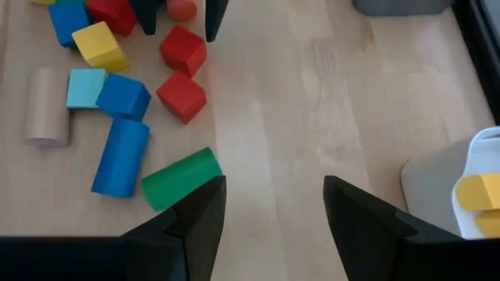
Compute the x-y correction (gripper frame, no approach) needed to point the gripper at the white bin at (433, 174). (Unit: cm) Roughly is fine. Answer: right by 13 cm and down by 4 cm
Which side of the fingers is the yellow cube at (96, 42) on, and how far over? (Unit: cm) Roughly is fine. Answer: left by 15 cm
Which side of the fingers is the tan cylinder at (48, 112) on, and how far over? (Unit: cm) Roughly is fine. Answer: left by 18 cm
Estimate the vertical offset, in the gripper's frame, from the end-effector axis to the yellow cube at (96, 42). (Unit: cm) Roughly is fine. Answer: up by 6 cm
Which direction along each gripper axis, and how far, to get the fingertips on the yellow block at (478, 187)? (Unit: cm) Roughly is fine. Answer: right by 19 cm, down by 6 cm and forward by 10 cm
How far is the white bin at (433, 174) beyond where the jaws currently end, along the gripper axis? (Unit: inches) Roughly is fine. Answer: 3 in
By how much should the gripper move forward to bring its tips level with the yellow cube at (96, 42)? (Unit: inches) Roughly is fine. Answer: 5 in
